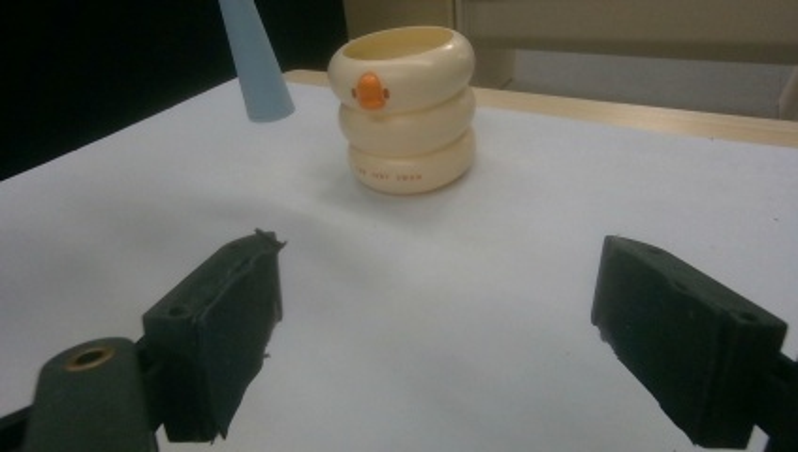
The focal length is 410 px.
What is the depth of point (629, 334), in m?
0.086
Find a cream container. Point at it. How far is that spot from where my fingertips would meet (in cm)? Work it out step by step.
Where the fingertips would meet: pixel (430, 257), depth ~ 11.2 cm
Cream container: pixel (399, 70), depth ~ 25.3 cm
Forward = object depth - fingertip depth = 25.3 - 11.2 = 14.1 cm
Right of the fingertips ~ -0.8 cm
Down from the fingertips ~ -10.5 cm
Straight-line distance = sqrt(forward**2 + right**2 + down**2) = sqrt(14.1**2 + (-0.8)**2 + (-10.5)**2) = 17.6 cm
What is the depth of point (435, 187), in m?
0.303
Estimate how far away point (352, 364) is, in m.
0.203
